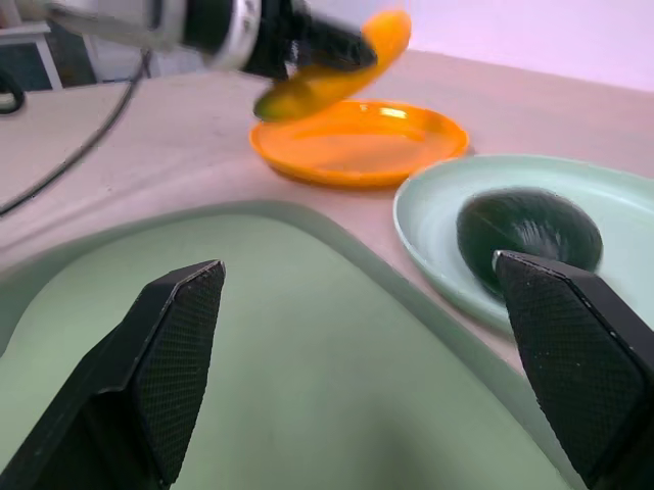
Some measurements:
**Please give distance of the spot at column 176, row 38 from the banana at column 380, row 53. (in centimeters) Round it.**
12cm.

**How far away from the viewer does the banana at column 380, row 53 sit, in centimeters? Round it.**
26cm.

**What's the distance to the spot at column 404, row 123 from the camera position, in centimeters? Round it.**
43cm.

